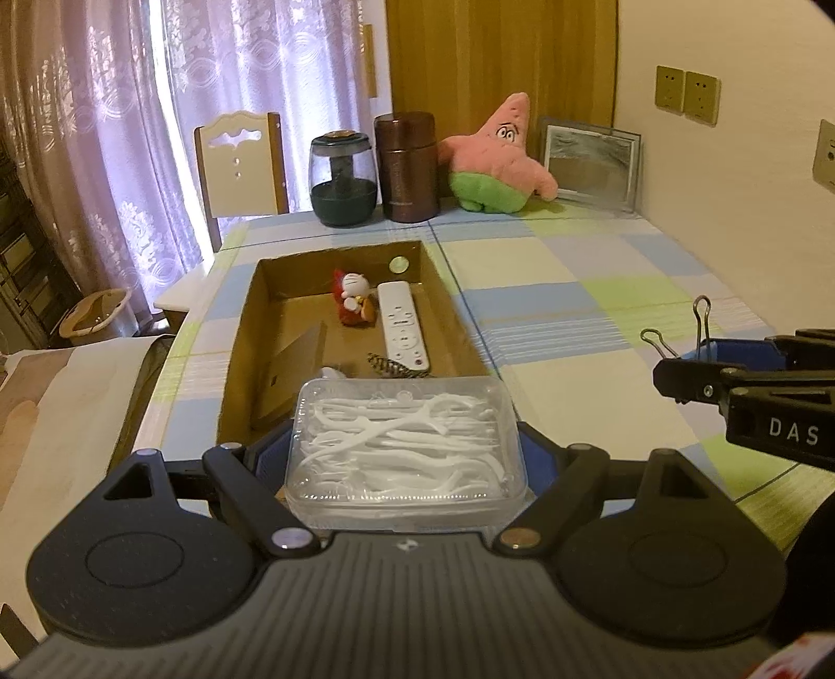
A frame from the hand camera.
Before the grasp: does the white remote near (x=401, y=328) fit within a 5.9 centimetres grip aperture? True or false? true
Using depth, how far is the white remote near (x=401, y=328) from the cardboard box near (x=288, y=298), in centimeters? 17.5
Is it the cardboard box near (x=288, y=298) or the white remote near (x=401, y=328) that's farther from the camera? cardboard box
